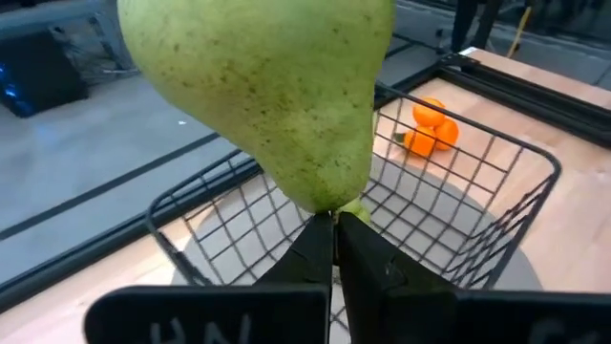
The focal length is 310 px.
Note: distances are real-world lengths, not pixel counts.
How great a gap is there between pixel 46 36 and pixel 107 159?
3.559ft

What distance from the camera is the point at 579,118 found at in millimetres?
500

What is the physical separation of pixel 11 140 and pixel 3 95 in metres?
0.390

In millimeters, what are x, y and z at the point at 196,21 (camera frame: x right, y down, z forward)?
(-25, -34, 68)

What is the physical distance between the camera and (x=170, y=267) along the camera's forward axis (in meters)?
0.367

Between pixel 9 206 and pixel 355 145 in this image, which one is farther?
pixel 9 206

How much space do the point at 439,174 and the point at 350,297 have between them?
0.421 meters

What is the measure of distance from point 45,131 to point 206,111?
282.5 cm

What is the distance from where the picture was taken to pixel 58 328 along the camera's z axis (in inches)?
12.48

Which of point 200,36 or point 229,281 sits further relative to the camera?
point 229,281

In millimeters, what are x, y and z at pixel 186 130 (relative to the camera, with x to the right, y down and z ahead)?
(-842, -309, 2135)

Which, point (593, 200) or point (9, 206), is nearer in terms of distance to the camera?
point (593, 200)

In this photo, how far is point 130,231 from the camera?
1.242 ft

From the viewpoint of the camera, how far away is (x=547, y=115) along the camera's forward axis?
0.520m

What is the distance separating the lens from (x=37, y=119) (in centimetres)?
231.2

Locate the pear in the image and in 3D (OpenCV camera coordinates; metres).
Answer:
(263, 91), at (-0.011, -0.021, 0.077)

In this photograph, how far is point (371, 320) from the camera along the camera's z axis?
66 mm

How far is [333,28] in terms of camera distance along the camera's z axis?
0.073 m
